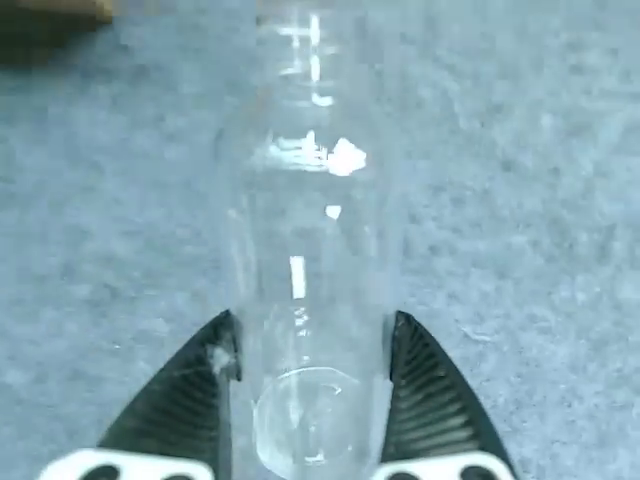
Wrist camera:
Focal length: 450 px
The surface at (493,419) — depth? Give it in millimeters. 212 millimeters.
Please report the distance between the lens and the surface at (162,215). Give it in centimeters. 18.2 centimeters.
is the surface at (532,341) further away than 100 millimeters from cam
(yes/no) Yes.
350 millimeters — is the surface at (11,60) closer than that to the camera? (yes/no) Yes.
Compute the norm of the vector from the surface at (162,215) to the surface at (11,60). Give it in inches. 3.1 inches.
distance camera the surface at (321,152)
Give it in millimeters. 169 millimeters.
